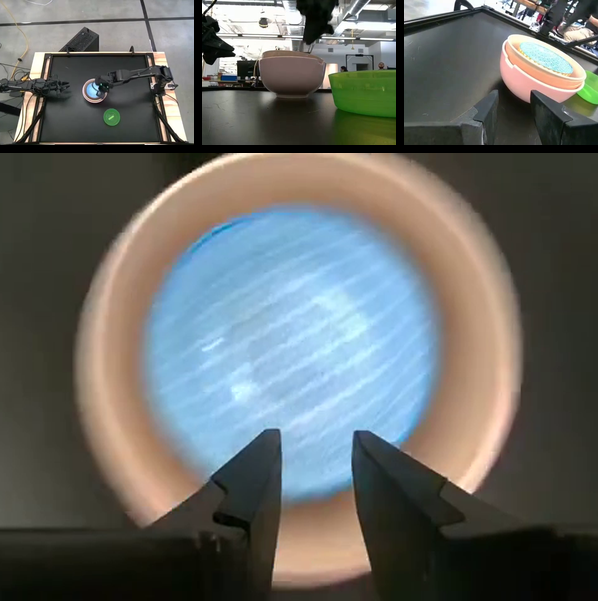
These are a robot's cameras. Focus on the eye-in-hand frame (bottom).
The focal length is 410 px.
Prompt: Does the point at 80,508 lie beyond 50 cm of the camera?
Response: no

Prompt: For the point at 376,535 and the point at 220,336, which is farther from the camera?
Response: the point at 220,336

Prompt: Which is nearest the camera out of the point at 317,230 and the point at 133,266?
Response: the point at 133,266

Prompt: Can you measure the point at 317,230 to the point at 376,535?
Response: 17.1 cm

